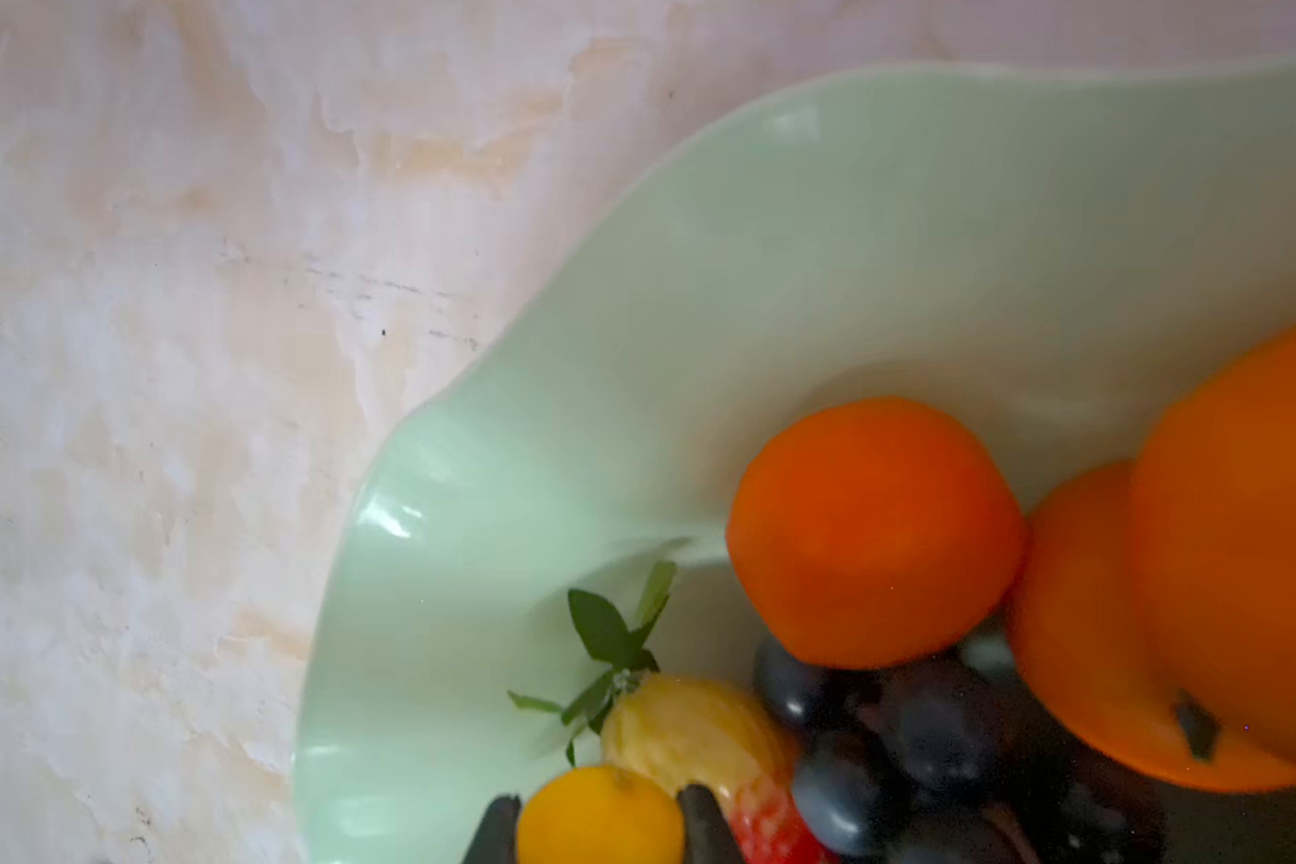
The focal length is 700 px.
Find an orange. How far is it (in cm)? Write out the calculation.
Location: (874, 530)
Endpoints: (754, 604), (993, 464)
Size in pixels = √((993 − 754)² + (604 − 464)²) = 277 px
True size ≈ 3.8 cm
Depth = focal length × true size ÷ size in pixels = 700 × 3.8 ÷ 277 = 9.6 cm
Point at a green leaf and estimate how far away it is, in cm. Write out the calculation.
Location: (611, 644)
Endpoints: (575, 588), (624, 664)
Size in pixels = √((624 − 575)² + (664 − 588)²) = 90 px
True size ≈ 1.6 cm
Depth = focal length × true size ÷ size in pixels = 700 × 1.6 ÷ 90 = 12.4 cm
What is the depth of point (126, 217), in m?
0.237
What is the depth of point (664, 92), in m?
0.145
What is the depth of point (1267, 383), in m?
0.067
